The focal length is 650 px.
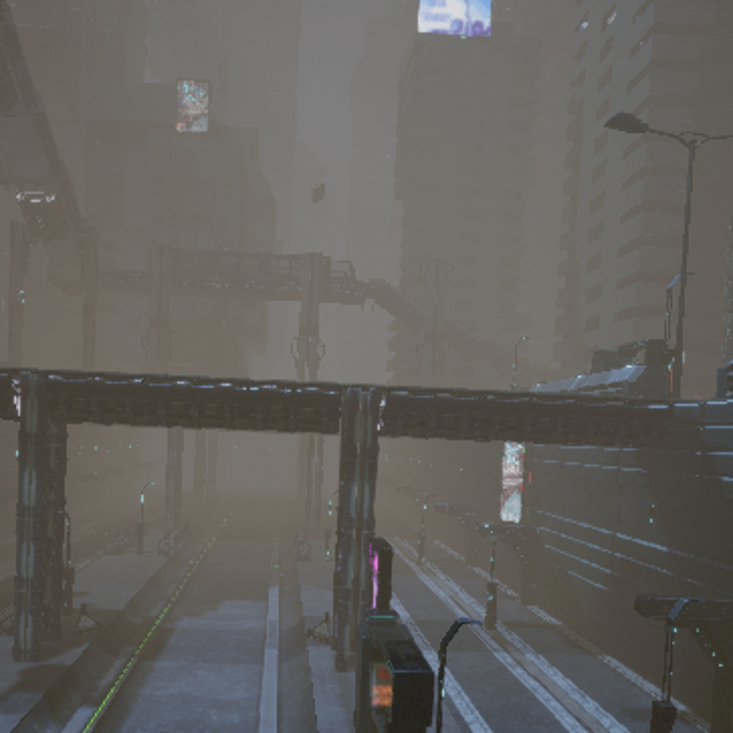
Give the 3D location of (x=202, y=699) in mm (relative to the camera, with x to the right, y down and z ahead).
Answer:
(-6736, 13765, 24333)

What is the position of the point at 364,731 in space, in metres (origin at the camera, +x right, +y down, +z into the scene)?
(-0.07, 12.20, 20.00)

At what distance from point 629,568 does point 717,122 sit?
1887 inches

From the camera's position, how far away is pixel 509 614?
37.2m

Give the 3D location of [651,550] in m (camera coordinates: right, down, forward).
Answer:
(12.24, 8.21, 28.56)

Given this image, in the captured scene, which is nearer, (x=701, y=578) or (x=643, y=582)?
(x=701, y=578)

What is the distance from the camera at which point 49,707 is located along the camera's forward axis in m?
21.1

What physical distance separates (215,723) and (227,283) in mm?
57660

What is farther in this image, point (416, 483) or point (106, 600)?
point (416, 483)

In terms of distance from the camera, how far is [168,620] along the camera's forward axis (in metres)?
34.7

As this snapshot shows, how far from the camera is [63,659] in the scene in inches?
976

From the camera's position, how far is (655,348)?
120 feet

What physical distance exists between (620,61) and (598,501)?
50.6 metres

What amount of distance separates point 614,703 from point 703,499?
8.69 m

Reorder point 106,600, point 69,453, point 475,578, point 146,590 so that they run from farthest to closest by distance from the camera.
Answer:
point 69,453
point 475,578
point 146,590
point 106,600

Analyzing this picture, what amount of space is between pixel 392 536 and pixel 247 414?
4291 cm

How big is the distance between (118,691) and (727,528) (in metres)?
24.5

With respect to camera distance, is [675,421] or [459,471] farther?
[459,471]

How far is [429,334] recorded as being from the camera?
7441 cm

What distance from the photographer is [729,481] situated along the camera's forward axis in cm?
2442

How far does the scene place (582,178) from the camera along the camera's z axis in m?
74.2

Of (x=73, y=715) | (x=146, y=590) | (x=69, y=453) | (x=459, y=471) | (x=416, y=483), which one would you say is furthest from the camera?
(x=416, y=483)

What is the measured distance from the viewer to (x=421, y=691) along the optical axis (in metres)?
16.4
